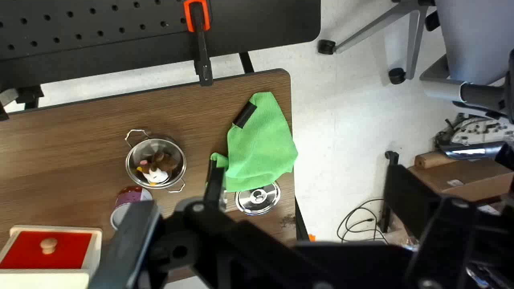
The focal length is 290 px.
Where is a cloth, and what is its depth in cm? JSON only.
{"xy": [263, 146], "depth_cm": 53.1}
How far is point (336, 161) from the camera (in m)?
1.567
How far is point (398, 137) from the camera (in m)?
1.594
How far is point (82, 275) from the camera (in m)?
0.480
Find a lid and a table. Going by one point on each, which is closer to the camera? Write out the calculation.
Lid: pixel (258, 198), depth: about 61.2 cm
Table: pixel (60, 160), depth: about 49.5 cm
Compare the depths: 49.5 < 61.2
Closer: table
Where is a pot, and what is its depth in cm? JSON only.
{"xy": [140, 152], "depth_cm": 50.6}
